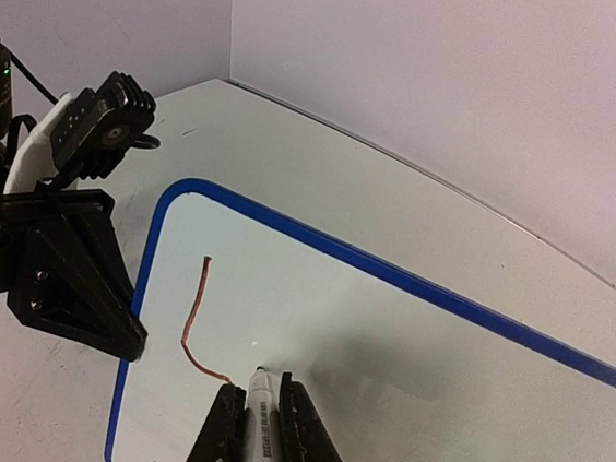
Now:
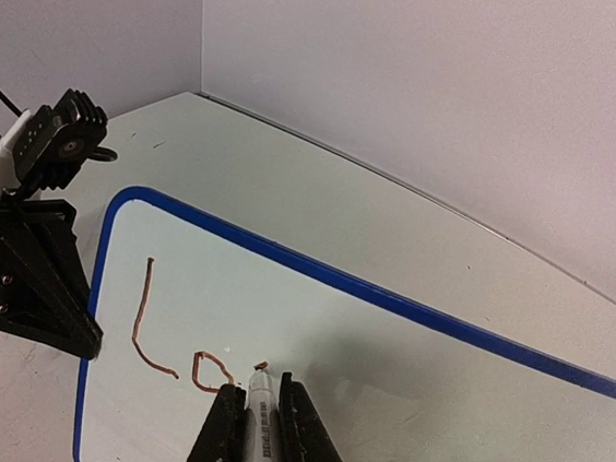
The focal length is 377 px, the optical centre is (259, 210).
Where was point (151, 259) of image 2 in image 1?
[208, 257]
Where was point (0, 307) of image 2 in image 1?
[34, 304]
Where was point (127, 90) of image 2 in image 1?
[155, 76]
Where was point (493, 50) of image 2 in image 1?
[531, 47]
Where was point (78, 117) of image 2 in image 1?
[125, 101]
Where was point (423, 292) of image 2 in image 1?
[457, 290]
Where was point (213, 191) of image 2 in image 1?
[245, 181]
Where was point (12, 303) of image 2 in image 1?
[47, 299]
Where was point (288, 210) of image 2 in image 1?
[323, 202]
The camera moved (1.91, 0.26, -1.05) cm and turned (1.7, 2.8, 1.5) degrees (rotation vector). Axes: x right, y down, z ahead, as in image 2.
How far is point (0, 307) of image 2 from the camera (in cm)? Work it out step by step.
Same point in image 1: (34, 304)
Lens distortion: too large to triangulate
Depth by eye ≈ 17.1 cm
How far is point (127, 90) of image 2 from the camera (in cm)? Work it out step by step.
Same point in image 1: (155, 76)
Lens distortion: too large to triangulate
Depth by eye ≈ 68.6 cm
